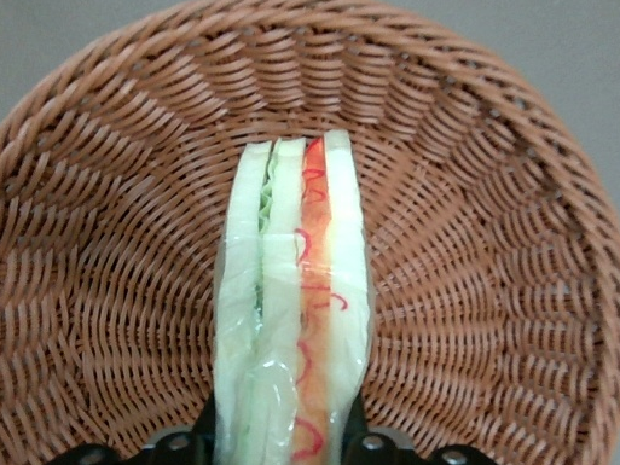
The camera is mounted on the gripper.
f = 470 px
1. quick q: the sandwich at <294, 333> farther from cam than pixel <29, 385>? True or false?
False.
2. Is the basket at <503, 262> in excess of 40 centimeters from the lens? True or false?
False.
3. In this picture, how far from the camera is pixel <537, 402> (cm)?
The z-distance from the camera to pixel <537, 402> is 21.7 centimeters.
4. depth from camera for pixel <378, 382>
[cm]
Pixel <378, 382> has a depth from the camera of 23.3 centimeters.
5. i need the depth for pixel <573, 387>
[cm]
Looking through the camera, pixel <573, 387> is about 20.4 centimeters away.
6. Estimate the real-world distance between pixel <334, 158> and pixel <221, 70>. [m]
The vector from pixel <334, 158> to pixel <221, 70> has a length of 0.068 meters.
